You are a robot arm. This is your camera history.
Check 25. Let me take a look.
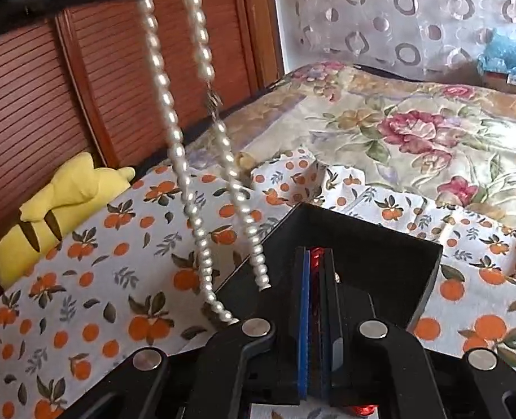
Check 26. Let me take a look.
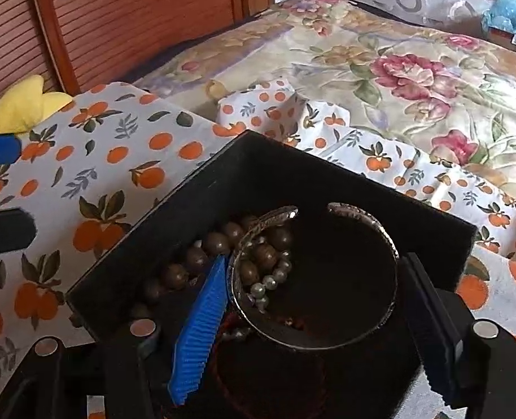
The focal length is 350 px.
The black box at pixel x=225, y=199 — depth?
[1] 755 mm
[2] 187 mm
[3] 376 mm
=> [2] 187 mm
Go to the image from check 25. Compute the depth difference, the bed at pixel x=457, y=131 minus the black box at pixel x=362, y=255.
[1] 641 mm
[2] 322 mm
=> [1] 641 mm
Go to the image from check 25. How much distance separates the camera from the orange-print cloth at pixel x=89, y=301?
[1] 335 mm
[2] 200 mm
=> [1] 335 mm
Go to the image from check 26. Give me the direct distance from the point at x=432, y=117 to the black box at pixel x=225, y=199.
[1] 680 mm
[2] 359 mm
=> [1] 680 mm
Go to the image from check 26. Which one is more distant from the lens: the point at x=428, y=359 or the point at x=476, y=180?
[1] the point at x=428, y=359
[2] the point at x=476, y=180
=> [2] the point at x=476, y=180
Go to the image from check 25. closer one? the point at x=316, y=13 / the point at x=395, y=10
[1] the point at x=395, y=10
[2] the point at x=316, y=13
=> [1] the point at x=395, y=10
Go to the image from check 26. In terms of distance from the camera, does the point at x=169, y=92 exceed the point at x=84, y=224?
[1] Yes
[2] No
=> [1] Yes
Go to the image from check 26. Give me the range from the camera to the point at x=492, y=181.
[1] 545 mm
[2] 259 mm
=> [1] 545 mm
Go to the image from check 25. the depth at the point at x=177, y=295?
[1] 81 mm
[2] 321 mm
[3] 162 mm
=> [2] 321 mm
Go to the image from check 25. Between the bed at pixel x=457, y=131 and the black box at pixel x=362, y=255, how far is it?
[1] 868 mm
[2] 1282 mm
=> [1] 868 mm
